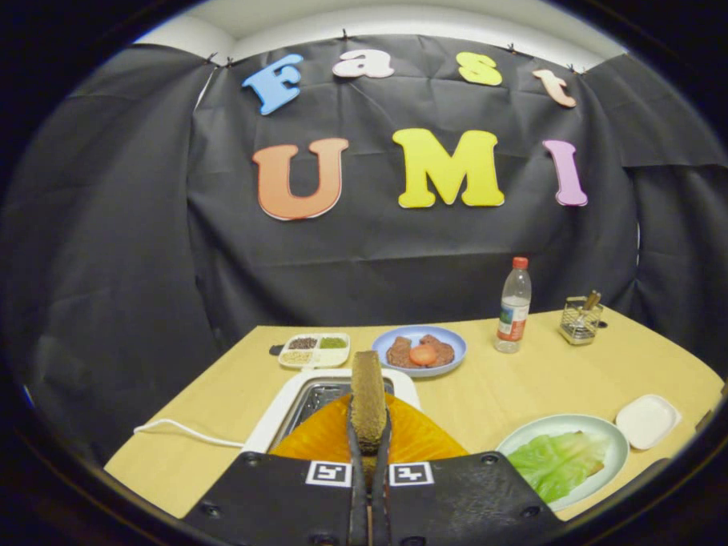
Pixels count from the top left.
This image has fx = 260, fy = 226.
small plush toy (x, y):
not in the image
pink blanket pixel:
pink blanket not found
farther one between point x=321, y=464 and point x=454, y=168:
point x=454, y=168
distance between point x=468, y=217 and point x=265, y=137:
29.7 inches
